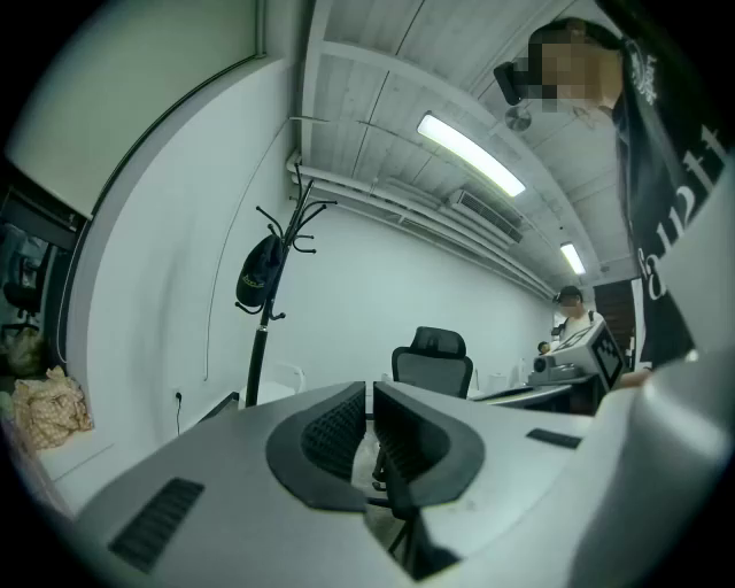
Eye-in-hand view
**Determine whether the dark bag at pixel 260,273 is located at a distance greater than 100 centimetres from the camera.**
No

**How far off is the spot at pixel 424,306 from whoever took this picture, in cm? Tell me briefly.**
223 centimetres or so.

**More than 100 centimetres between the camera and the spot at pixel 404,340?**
Yes

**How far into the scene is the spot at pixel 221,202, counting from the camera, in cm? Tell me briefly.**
81 centimetres.

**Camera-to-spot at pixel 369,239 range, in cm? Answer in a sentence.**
The depth is 212 centimetres.

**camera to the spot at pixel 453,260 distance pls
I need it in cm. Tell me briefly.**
Looks like 245 centimetres.

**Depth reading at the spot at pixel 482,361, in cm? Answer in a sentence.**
It's roughly 243 centimetres from the lens.

